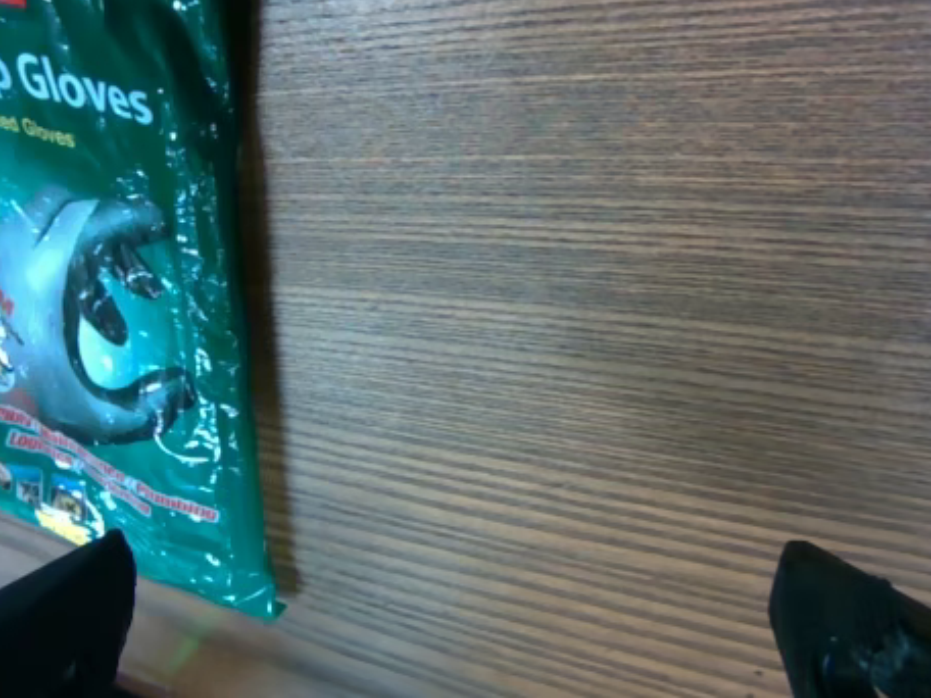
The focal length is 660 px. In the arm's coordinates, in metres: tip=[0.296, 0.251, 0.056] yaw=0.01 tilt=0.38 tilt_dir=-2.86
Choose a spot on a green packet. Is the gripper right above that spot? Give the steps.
Green packet: at (21, 78)
Where the gripper would land: (562, 342)
Gap right in the picture ≈ -0.125 m
Gap up in the picture ≈ 0.052 m
Picture right, in the arm's axes = (cos(yaw), sin(yaw)) = (cos(0.01), sin(0.01)) = (1.000, 0.010)
Picture up, in the arm's axes = (-sin(yaw), cos(yaw)) = (-0.010, 1.000)
Move = gap right * picture right + gap up * picture up = -0.125 * (1.000, 0.010) + 0.052 * (-0.010, 1.000) = (-0.126, 0.051) m
New position = tip + move = (0.296, 0.251) + (-0.126, 0.051) = (0.170, 0.302) m
Distance to move = sqrt((-0.126)^2 + 0.051^2) = 0.136 m
Lined up (within 0.02 m)? 0.136 >= 0.02, so no
